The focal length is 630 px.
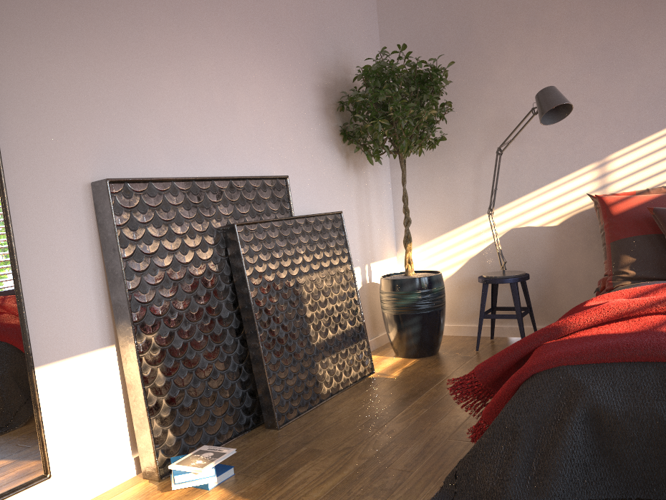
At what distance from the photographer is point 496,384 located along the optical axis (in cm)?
258

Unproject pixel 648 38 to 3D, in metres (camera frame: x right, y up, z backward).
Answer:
(1.91, 1.28, -3.91)

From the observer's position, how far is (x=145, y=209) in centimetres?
267

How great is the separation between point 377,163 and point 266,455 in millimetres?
2584

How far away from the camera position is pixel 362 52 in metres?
4.58

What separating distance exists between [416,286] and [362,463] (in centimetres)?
169

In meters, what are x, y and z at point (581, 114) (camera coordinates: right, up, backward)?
(1.60, 0.87, -4.15)

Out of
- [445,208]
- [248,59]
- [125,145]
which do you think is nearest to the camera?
[125,145]

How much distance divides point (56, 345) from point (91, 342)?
0.15 meters

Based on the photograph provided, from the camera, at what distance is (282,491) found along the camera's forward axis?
236 centimetres

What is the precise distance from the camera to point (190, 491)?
2436 mm

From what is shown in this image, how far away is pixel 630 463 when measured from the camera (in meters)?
1.97

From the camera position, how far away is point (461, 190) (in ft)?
15.1

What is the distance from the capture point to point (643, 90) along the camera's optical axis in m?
3.95

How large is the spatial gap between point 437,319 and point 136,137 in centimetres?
226

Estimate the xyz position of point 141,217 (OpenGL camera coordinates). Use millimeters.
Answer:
(-797, 135, -2649)

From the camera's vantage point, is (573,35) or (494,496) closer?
(494,496)

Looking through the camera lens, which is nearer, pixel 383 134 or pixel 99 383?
pixel 99 383

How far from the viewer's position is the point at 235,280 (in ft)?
10.1

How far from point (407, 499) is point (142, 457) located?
1.12 meters

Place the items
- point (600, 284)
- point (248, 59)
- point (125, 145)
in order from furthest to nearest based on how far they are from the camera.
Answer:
point (600, 284), point (248, 59), point (125, 145)

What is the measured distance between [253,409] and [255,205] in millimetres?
1037

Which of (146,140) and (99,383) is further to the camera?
(146,140)
